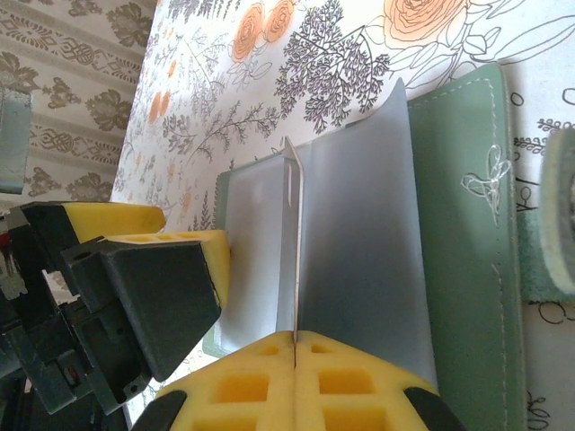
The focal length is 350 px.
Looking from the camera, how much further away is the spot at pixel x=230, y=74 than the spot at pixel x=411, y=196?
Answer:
About 148 mm further away.
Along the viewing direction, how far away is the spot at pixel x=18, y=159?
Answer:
Close to 135 mm.
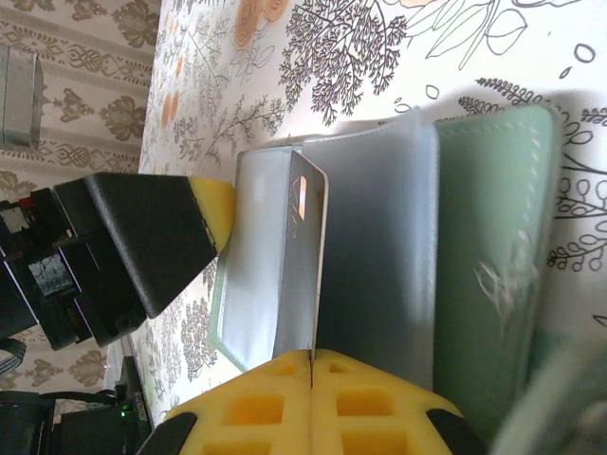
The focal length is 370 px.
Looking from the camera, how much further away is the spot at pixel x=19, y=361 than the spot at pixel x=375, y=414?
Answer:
About 120 mm further away.
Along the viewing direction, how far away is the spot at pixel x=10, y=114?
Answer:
Close to 154 mm.
